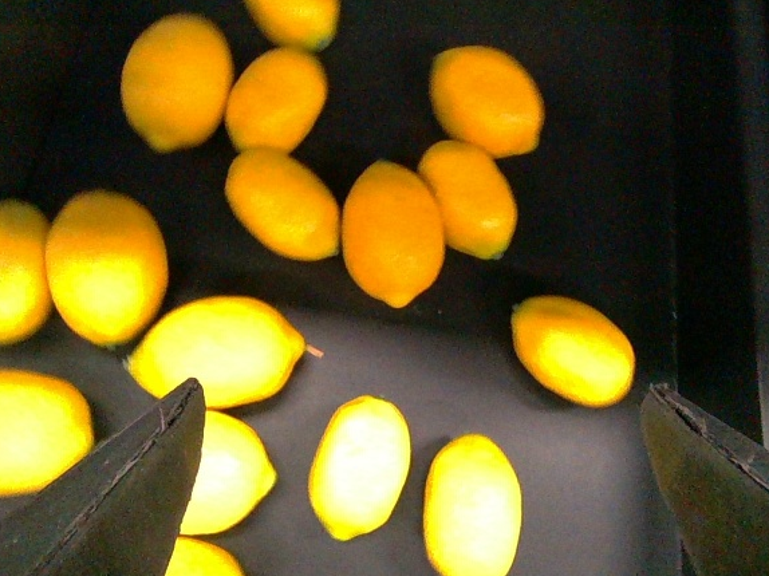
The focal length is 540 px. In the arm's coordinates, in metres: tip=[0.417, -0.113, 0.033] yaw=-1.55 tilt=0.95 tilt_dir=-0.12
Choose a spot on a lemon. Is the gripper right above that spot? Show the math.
Lemon: at (359, 466)
Spot straight below the gripper: (319, 471)
Offset right in the picture ≈ 0.020 m
Offset up in the picture ≈ 0.003 m
Picture right, in the arm's axes = (cos(yaw), sin(yaw)) = (cos(-1.55), sin(-1.55)) = (0.021, -1.000)
Picture up, in the arm's axes = (-sin(yaw), cos(yaw)) = (1.000, 0.021)
Move = offset right × picture right + offset up × picture up = 0.020 × (0.021, -1.000) + 0.003 × (1.000, 0.021) = (0.003, -0.020) m
New position = tip + move = (0.417, -0.113) + (0.003, -0.020) = (0.420, -0.133) m
Length of the move = √(0.003² + (-0.020)²) = 0.02022 m
Lined up (within 0.02 m)? 0.02022 ≥ 0.02, so no
